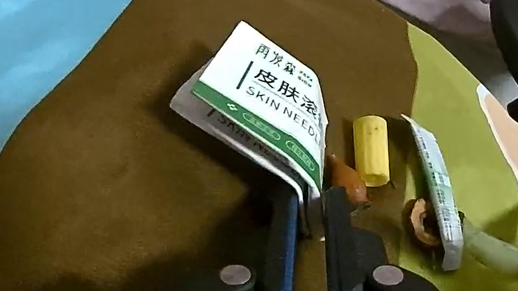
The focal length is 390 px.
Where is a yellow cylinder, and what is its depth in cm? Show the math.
Location: (371, 152)
Endpoints: (368, 115), (374, 188)
Apparent size = sqrt((374 - 368)**2 + (188 - 115)**2) = 73 px
Physical size ~ 3.3 cm
Depth = focal length * physical size / apparent size = 390 * 3.3 / 73 = 17.6 cm
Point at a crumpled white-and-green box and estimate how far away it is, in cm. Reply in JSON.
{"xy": [267, 105], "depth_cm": 12.2}
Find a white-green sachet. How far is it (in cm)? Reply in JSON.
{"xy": [436, 180], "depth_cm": 17.1}
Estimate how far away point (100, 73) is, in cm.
12.5
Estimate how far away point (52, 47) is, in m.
0.126
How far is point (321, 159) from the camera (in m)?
0.125
